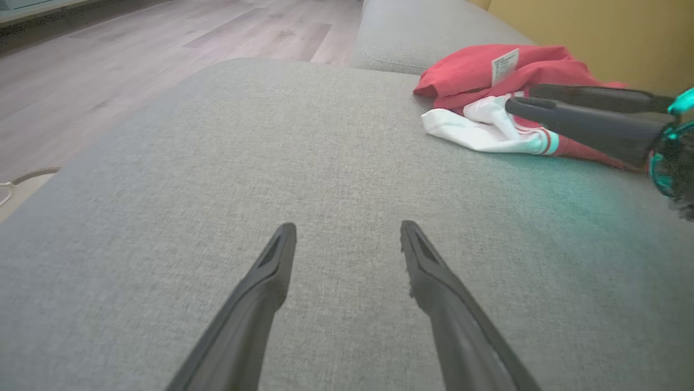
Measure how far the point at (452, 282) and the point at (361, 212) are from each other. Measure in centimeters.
Around 11.8 cm, point to point.
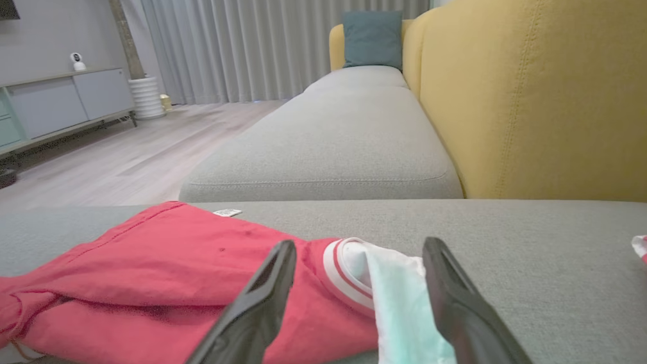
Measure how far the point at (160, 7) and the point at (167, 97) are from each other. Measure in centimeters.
Around 89.2 cm, point to point.
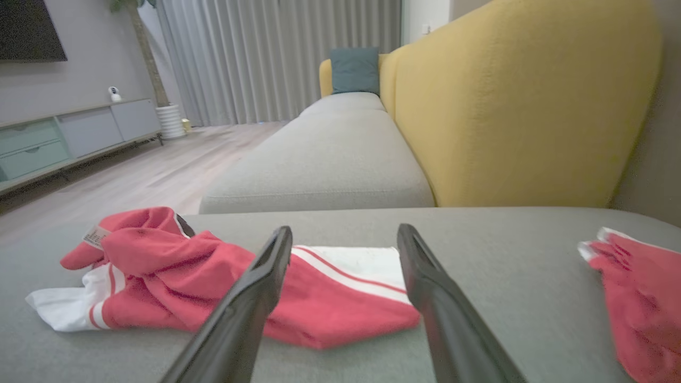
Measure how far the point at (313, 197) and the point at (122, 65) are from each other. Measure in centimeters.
Around 325.2 cm, point to point.
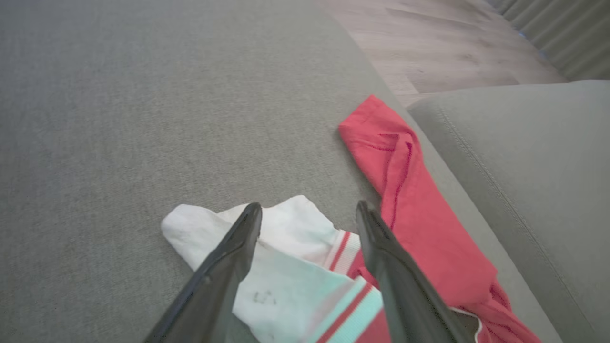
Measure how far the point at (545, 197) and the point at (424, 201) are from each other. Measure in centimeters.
Around 33.8 cm, point to point.
